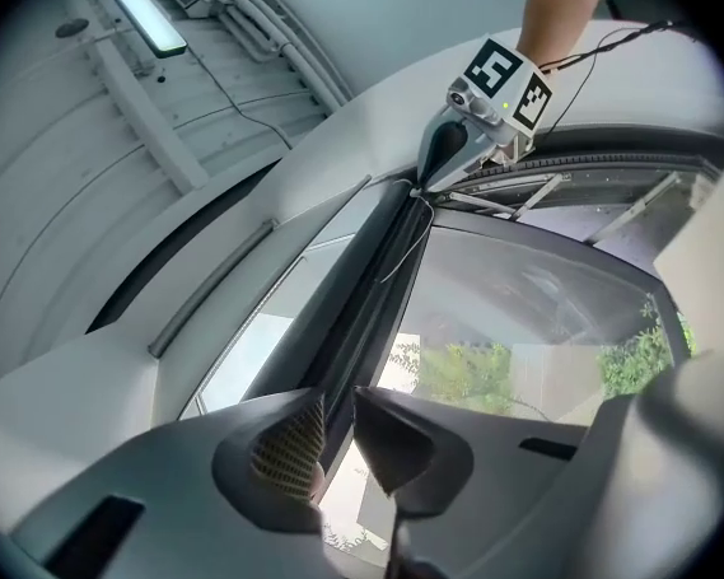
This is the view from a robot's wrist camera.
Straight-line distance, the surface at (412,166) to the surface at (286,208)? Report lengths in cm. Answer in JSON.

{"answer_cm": 55.1}

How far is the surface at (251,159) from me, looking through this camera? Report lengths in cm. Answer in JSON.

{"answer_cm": 87.1}

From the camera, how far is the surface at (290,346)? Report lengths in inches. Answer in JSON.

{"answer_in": 7.9}

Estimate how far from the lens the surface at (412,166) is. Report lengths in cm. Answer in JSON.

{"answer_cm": 44.8}

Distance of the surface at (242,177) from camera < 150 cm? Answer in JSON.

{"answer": true}

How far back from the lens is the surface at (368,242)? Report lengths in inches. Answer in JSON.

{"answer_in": 12.0}

